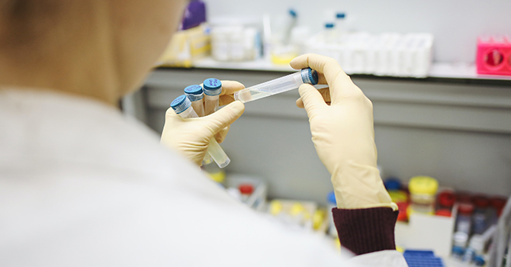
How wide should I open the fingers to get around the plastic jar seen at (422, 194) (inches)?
2.1
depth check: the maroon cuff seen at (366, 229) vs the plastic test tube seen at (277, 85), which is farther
plastic test tube
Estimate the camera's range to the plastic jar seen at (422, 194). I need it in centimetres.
109.8
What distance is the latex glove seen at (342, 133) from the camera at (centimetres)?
64.8
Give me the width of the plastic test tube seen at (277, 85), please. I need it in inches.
0.8
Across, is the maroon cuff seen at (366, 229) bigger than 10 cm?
no
